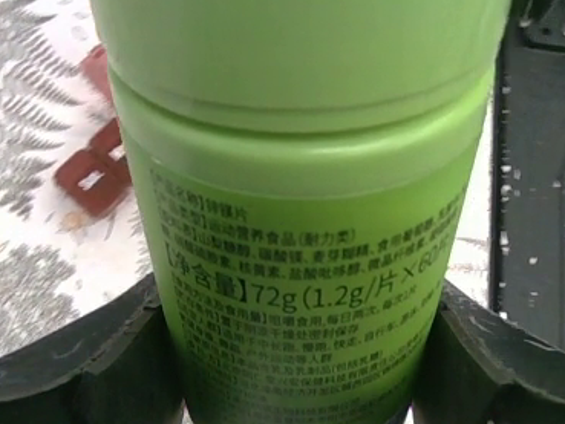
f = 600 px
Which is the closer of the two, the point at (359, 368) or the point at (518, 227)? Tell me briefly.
The closer one is the point at (359, 368).

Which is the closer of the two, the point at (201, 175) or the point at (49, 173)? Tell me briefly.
The closer one is the point at (201, 175).

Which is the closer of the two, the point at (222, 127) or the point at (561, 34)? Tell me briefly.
The closer one is the point at (222, 127).

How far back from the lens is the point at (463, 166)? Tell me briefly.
The point at (463, 166) sits about 3.0in away.

